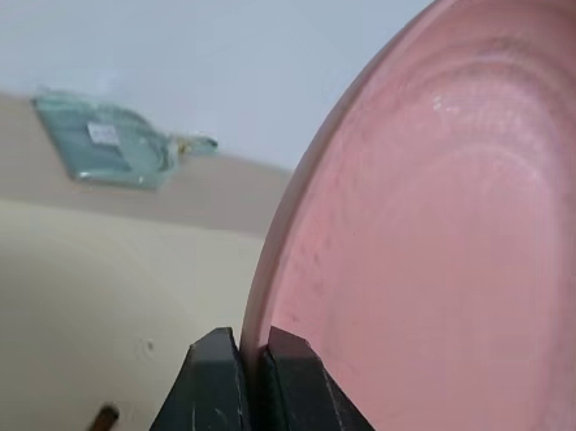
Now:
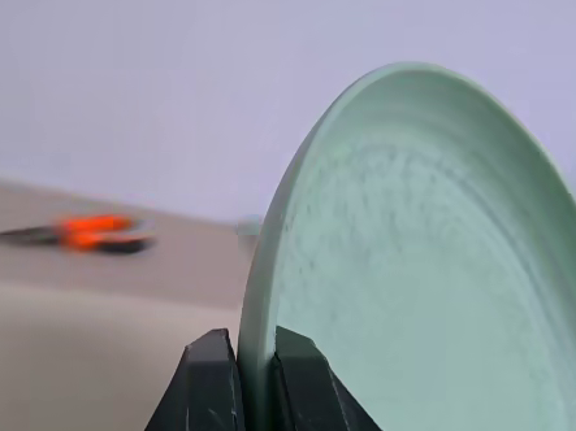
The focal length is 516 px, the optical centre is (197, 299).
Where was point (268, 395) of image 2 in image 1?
on the gripper
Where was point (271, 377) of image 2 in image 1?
on the gripper
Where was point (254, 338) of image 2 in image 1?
on the gripper
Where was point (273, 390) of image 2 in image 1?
on the gripper
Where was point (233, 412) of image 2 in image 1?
on the gripper
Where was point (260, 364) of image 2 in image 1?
on the gripper
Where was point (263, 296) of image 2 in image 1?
moved
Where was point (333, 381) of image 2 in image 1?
on the gripper
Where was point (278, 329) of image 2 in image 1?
on the gripper
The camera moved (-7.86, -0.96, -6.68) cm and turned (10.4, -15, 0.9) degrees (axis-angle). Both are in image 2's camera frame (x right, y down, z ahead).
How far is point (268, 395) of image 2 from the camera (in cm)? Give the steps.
Same point in image 1: it moves with the camera, so can't triangulate
Estimated depth ≈ 7.8 cm
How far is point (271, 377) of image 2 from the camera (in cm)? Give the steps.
Same point in image 1: it moves with the camera, so can't triangulate
Estimated depth ≈ 7.9 cm
